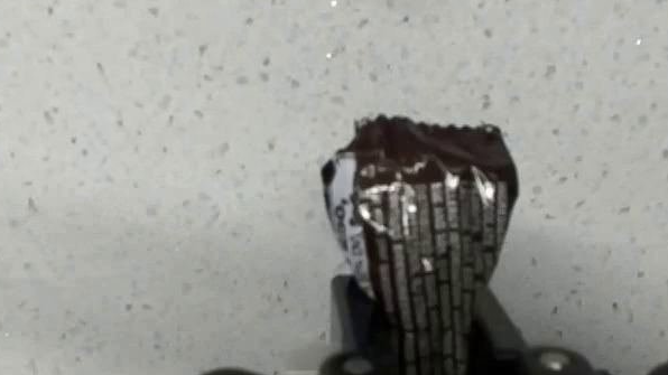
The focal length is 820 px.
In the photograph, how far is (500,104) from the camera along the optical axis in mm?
254

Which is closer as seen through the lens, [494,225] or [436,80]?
[494,225]

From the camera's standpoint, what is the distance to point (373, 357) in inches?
5.17

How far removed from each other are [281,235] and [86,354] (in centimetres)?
7.6

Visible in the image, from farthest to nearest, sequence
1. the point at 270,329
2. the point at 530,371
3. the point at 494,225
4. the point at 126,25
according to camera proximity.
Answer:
the point at 270,329, the point at 126,25, the point at 494,225, the point at 530,371

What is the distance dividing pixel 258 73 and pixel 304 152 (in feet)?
0.091

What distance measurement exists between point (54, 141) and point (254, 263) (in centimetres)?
7.3

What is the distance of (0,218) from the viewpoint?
24.9 cm

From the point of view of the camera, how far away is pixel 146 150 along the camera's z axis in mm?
248

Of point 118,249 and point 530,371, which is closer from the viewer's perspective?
point 530,371

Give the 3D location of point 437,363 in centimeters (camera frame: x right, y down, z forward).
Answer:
(1.9, 3.3, 15.2)

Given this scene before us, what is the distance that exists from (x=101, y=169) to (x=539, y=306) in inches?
5.77

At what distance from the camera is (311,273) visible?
0.856ft

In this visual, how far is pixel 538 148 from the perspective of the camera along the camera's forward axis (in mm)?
258

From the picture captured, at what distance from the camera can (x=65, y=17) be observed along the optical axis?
0.238 meters

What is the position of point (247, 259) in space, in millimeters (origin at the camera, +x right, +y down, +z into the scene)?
(-28, 23, 258)

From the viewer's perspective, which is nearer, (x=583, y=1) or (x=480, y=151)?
(x=480, y=151)

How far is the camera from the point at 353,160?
15.5 cm

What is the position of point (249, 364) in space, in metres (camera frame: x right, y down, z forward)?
(-0.028, 0.059, 0.266)

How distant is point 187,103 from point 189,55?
0.047 feet

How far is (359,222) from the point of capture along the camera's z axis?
0.150m

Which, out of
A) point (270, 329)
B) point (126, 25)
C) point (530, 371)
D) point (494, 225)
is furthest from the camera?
point (270, 329)

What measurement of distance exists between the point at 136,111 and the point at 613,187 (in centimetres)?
14.9
